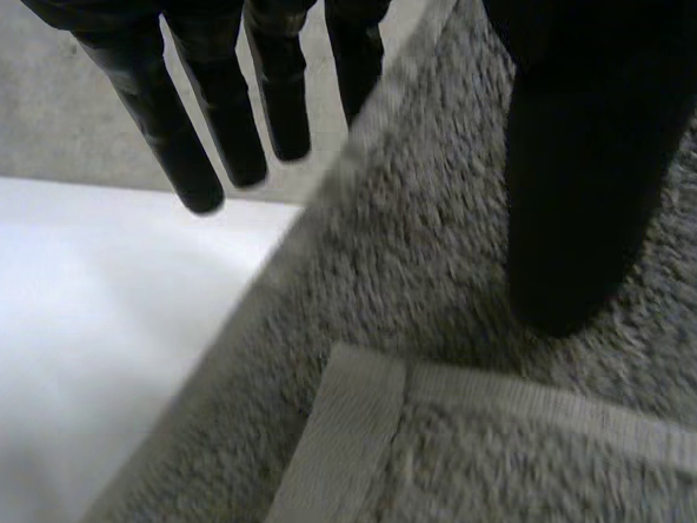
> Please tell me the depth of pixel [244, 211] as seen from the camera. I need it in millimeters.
Around 682 mm
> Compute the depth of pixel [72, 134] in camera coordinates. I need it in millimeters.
Around 549 mm
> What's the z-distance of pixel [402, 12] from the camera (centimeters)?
Around 84.0 cm
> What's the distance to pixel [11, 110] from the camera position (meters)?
Around 0.501 m
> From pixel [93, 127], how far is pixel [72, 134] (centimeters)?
Around 2.5 cm
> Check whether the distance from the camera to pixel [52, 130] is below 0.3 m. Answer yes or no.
No
